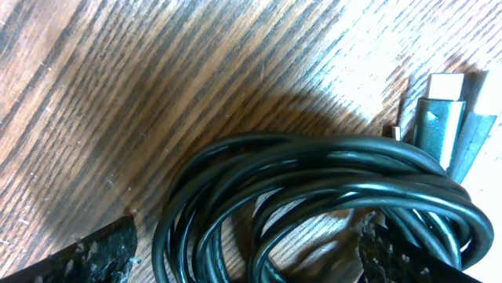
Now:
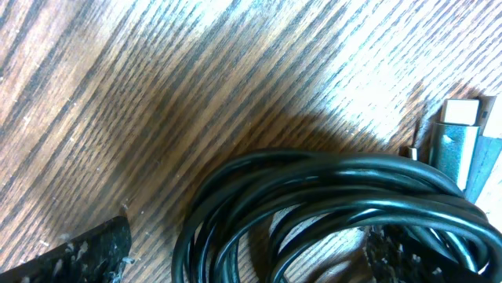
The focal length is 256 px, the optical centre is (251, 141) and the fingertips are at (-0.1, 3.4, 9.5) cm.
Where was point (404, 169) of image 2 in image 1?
[384, 149]
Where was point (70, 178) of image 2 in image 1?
[49, 152]
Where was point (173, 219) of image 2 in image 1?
[160, 198]
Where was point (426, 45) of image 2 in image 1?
[433, 10]
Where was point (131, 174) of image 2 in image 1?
[116, 147]
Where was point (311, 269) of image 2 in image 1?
[304, 246]
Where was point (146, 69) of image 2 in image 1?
[129, 30]
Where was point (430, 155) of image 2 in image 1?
[414, 133]
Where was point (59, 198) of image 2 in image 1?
[37, 173]
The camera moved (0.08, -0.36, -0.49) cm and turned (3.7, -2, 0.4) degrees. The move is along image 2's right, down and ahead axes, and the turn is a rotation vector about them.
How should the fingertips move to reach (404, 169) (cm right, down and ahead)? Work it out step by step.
Match in image 1: (384, 149)
Lens distortion: small
Corrected for the turn = (384, 149) rotated by (-3.7, 2, -0.4) degrees = (396, 165)
Shift in x = 396 − 404 = -8 px, too small to triangulate
Estimated depth ≈ 7.8 cm
Right of the camera = (x − centre x) × depth ÷ focal length = (404 − 251) × 7.8 ÷ 256 = 4.7 cm
Down from the camera = (y − centre y) × depth ÷ focal length = (169 − 141) × 7.8 ÷ 256 = 0.9 cm
Offset = (right, down, depth) − fingertips = (4.7, 0.9, 7.8) − (-0.1, 3.4, 9.5) = (4.8, -2.5, -1.7) cm
Is that point where the fingertips would close? no
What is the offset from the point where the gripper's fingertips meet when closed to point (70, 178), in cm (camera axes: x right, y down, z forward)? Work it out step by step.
Match in image 1: (49, 152)
Lens distortion: small
Corrected for the turn = (49, 152) rotated by (-3.7, 2, -0.4) degrees = (62, 169)
Shift in y = 169 − 178 = -9 px, too small to triangulate
Estimated depth ≈ 8.8 cm
Right of the camera = (x − centre x) × depth ÷ focal length = (70 − 251) × 8.8 ÷ 256 = -6.2 cm
Down from the camera = (y − centre y) × depth ÷ focal length = (178 − 141) × 8.8 ÷ 256 = 1.3 cm
Offset = (right, down, depth) − fingertips = (-6.2, 1.3, 8.8) − (-0.1, 3.4, 9.5) = (-6.1, -2.1, -0.7) cm
Is that point where the fingertips would close? no
